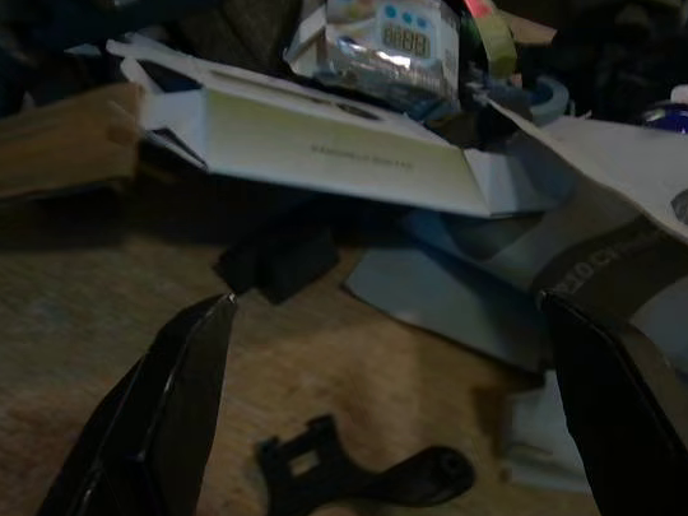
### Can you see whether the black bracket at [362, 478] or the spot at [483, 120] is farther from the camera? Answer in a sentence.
Ranking the black bracket at [362, 478] and the spot at [483, 120] by depth, the farther comes out as the spot at [483, 120].

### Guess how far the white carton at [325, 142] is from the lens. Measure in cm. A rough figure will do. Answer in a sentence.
The z-distance from the camera to the white carton at [325, 142] is 19 cm.

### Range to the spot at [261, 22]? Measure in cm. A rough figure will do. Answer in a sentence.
Relative to the camera, the spot at [261, 22] sits at a depth of 25 cm.

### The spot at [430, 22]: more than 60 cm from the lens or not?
No

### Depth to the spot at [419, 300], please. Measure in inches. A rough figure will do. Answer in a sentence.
From the viewpoint of this photo, the spot at [419, 300] is 8 in away.

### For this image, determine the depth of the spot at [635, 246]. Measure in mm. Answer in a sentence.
The spot at [635, 246] has a depth from the camera of 187 mm.

